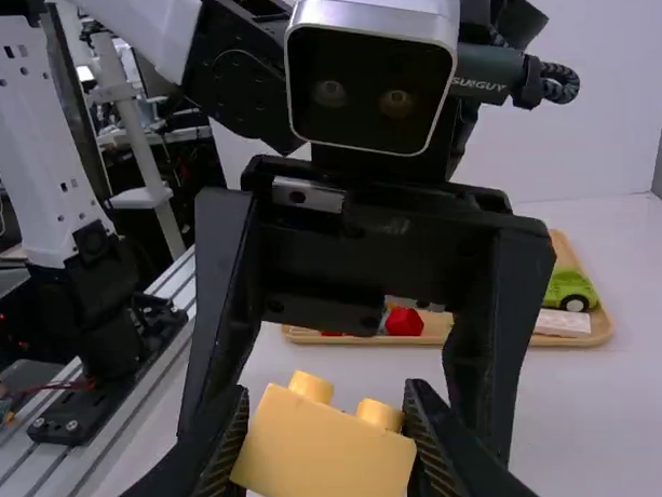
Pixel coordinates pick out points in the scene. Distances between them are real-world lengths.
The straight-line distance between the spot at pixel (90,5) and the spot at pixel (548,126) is 688 mm.
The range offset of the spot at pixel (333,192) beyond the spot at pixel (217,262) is 23 mm.
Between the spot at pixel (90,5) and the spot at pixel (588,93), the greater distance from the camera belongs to the spot at pixel (588,93).
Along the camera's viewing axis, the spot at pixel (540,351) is 445 mm out.
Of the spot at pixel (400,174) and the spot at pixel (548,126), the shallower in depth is the spot at pixel (400,174).
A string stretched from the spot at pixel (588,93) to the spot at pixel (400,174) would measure 676 mm.
